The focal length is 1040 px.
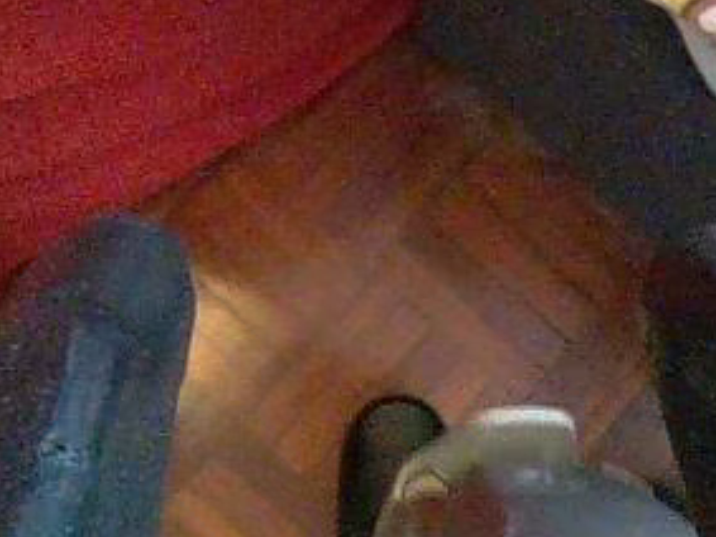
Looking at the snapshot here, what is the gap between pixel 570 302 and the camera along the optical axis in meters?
0.651

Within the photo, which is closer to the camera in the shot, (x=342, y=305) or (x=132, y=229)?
(x=132, y=229)

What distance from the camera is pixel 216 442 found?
63.6cm

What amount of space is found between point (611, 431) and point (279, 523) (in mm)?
212

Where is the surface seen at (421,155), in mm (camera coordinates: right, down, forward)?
(40, -72, 656)

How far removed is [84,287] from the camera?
0.267 ft

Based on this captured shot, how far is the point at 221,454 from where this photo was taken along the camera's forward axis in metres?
0.635

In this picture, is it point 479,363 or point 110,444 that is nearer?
point 110,444

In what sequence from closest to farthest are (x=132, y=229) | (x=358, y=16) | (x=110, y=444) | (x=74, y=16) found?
(x=110, y=444)
(x=132, y=229)
(x=74, y=16)
(x=358, y=16)

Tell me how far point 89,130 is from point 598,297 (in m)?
0.335

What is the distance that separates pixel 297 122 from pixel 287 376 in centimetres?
16.0

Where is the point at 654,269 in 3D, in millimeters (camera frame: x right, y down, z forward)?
(31, 0, 106)

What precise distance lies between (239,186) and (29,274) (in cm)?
56.8

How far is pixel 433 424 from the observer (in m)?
0.636

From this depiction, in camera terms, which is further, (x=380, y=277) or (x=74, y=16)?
(x=380, y=277)

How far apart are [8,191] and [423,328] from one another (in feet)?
0.884

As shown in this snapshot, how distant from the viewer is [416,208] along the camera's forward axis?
25.71 inches

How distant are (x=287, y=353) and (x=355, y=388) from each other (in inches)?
1.88

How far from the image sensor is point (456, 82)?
0.659 m

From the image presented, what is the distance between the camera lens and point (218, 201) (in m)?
0.649

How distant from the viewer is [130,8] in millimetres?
432

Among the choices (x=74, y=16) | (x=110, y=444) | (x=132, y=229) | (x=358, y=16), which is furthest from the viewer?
(x=358, y=16)

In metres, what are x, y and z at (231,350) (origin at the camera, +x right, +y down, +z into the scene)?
(-0.079, 0.051, 0.641)
